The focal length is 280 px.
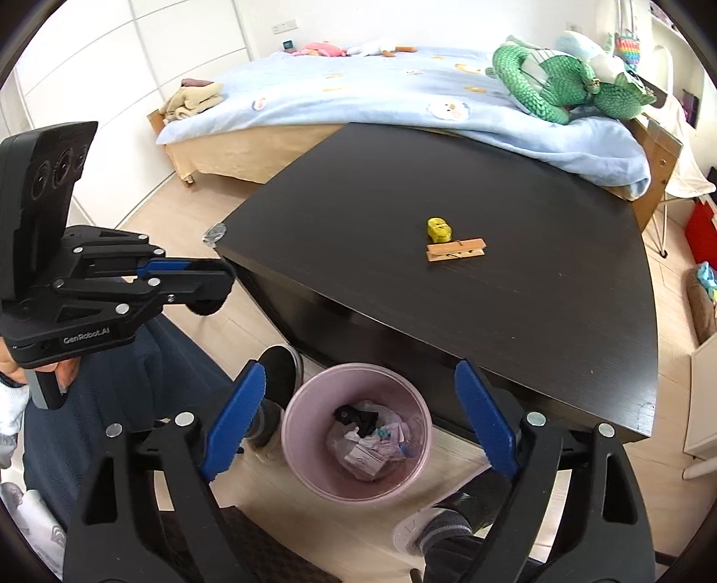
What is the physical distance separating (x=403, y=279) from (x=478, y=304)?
0.074 m

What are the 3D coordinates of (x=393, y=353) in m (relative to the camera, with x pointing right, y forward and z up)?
(0.044, 0.336, -0.077)

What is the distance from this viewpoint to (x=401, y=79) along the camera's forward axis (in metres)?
0.658

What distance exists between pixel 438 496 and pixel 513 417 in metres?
0.519

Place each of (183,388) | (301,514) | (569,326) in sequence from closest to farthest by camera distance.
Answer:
(569,326) < (183,388) < (301,514)

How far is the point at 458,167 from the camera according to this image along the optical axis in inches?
14.29

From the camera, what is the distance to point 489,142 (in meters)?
0.398

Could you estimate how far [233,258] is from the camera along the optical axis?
1.114 ft

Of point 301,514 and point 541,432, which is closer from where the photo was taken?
point 541,432

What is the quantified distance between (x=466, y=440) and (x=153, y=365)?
0.550 m

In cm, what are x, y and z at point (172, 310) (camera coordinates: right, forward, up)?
(-64.8, 80.2, -6.7)

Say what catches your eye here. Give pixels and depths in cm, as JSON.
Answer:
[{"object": "black table", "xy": [538, 305], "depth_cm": 21.8}, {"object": "wooden clothespin", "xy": [456, 249], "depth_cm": 25.6}, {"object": "yellow tape roll", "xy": [438, 229], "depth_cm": 27.2}, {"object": "bin", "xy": [309, 453], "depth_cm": 39.9}]

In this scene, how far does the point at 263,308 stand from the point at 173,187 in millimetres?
1539

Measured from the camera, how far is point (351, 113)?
0.510 m

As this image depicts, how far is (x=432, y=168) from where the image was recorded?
367mm

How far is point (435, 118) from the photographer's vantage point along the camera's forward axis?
0.429m

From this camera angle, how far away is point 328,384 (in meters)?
0.413

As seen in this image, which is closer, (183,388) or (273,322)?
(183,388)
